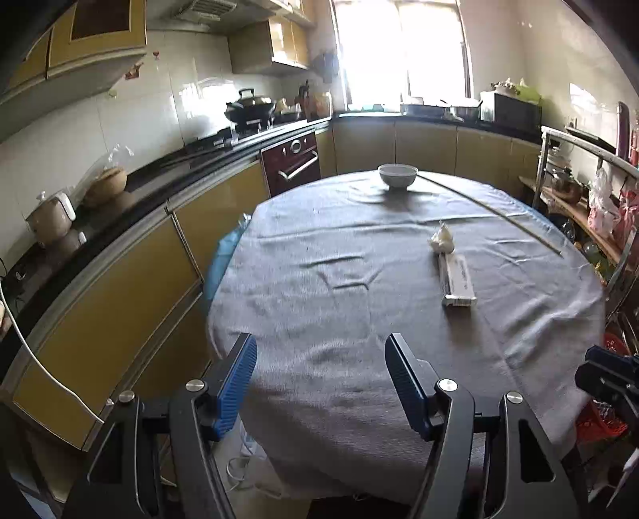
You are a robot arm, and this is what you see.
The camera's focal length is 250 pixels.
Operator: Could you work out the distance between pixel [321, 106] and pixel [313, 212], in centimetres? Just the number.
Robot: 170
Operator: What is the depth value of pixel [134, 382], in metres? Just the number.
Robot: 0.39
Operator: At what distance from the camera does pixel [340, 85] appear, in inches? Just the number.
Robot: 66
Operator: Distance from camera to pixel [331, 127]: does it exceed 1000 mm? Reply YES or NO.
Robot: YES
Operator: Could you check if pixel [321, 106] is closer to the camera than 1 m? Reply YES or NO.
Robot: NO
